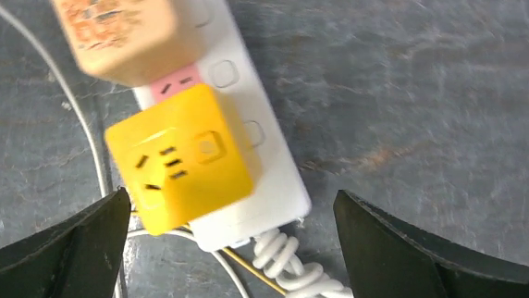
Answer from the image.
(1) For a person standing where the camera is and facing the same way, which hand, left or right, is nearer to the yellow cube seen at (184, 153)?
Solution: Left
(2) If pixel rows were numbered from the bottom of the photo upward, which of the power strip or the yellow cube seen at (184, 153) would sit on a higher-numbered row?
Solution: The yellow cube
(3) If a robot asked for the item further left, in the camera's view, chose wrongly, which did it take, the power strip or the yellow cube seen at (184, 153)?
Solution: The power strip
(4) Ranking the objects by how close they appear to the image's bottom edge, closest first, does the beige cube seen at (118, 4) rank above the yellow cube seen at (184, 153)?
Solution: No
(5) If the power strip rolls and bumps the beige cube seen at (118, 4), does the beige cube seen at (118, 4) get pushed right or left as the camera sees it?
Solution: Left
